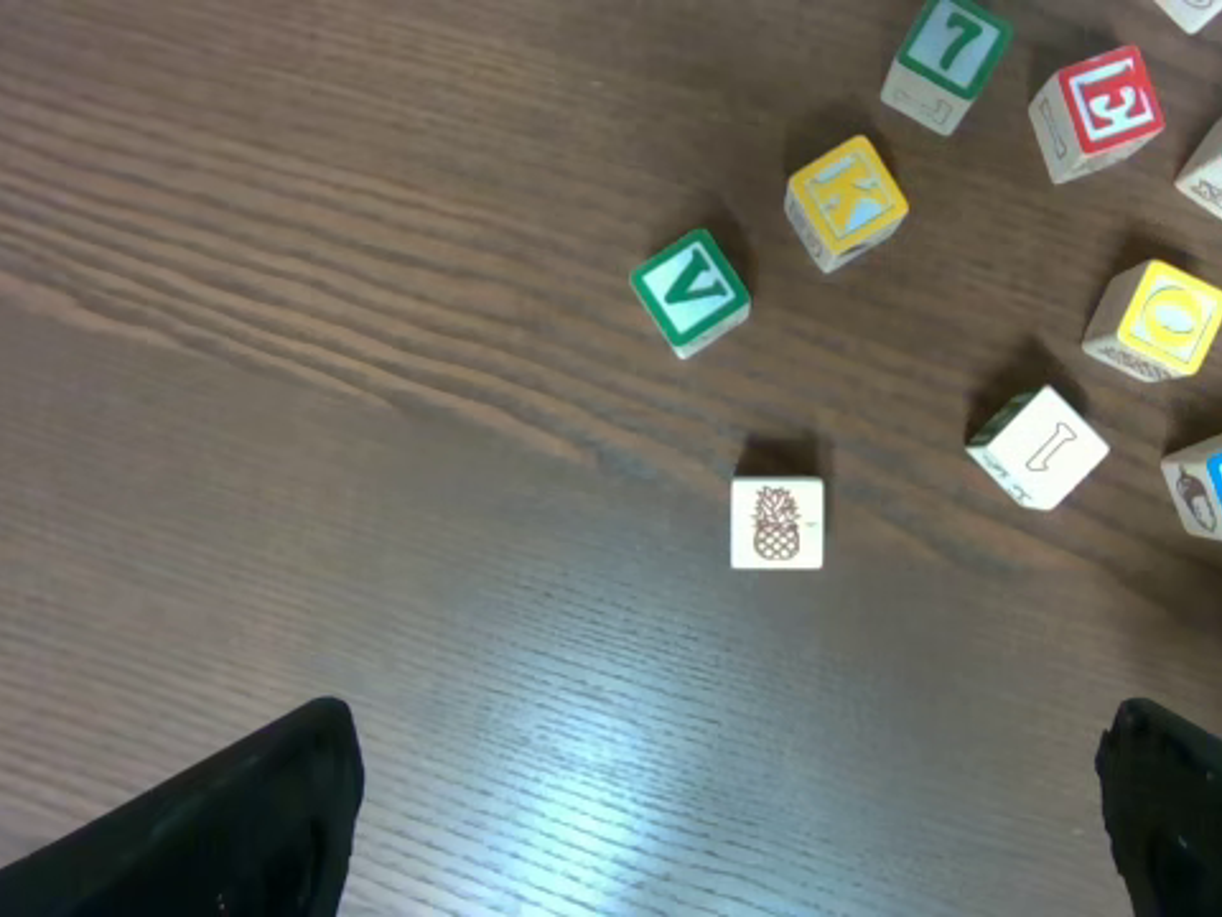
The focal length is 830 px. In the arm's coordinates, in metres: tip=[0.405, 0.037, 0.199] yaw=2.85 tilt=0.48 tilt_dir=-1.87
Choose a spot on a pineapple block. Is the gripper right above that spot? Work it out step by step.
Pineapple block: at (777, 505)
Where the gripper would land: (717, 567)
Error right in the image: about 0.020 m
Error up in the image: about 0.024 m
Image right, in the arm's axes = (cos(yaw), sin(yaw)) = (cos(2.85), sin(2.85)) = (-0.958, 0.287)
Image up, in the arm's axes = (-sin(yaw), cos(yaw)) = (-0.287, -0.958)
Move = error right * image right + error up * image up = 0.020 * (-0.958, 0.287) + 0.024 * (-0.287, -0.958) = (-0.026, -0.017) m
Target = tip + move = (0.405, 0.037) + (-0.026, -0.017) = (0.379, 0.020) m
Distance to move = sqrt((-0.026)^2 + (-0.017)^2) = 0.031 m
Lined up (within 0.02 m)? 0.031 >= 0.02, so no
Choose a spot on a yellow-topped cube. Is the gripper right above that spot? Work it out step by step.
Yellow-topped cube: at (846, 202)
Where the gripper would land: (717, 567)
Error right in the image: about 0.041 m
Error up in the image: about 0.124 m
Image right, in the arm's axes = (cos(yaw), sin(yaw)) = (cos(2.85), sin(2.85)) = (-0.958, 0.287)
Image up, in the arm's axes = (-sin(yaw), cos(yaw)) = (-0.287, -0.958)
Move = error right * image right + error up * image up = 0.041 * (-0.958, 0.287) + 0.124 * (-0.287, -0.958) = (-0.075, -0.107) m
Target = tip + move = (0.405, 0.037) + (-0.075, -0.107) = (0.330, -0.070) m
Distance to move = sqrt((-0.075)^2 + (-0.107)^2) = 0.131 m
Lined up (within 0.02 m)? 0.131 >= 0.02, so no
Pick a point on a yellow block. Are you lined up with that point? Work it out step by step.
Yellow block: at (1179, 306)
Where the gripper would land: (717, 567)
Error right in the image: about 0.151 m
Error up in the image: about 0.090 m
Image right, in the arm's axes = (cos(yaw), sin(yaw)) = (cos(2.85), sin(2.85)) = (-0.958, 0.287)
Image up, in the arm's axes = (-sin(yaw), cos(yaw)) = (-0.287, -0.958)
Move = error right * image right + error up * image up = 0.151 * (-0.958, 0.287) + 0.090 * (-0.287, -0.958) = (-0.170, -0.043) m
Target = tip + move = (0.405, 0.037) + (-0.170, -0.043) = (0.235, -0.006) m
Distance to move = sqrt((-0.170)^2 + (-0.043)^2) = 0.175 m
Lined up (within 0.02 m)? 0.175 >= 0.02, so no
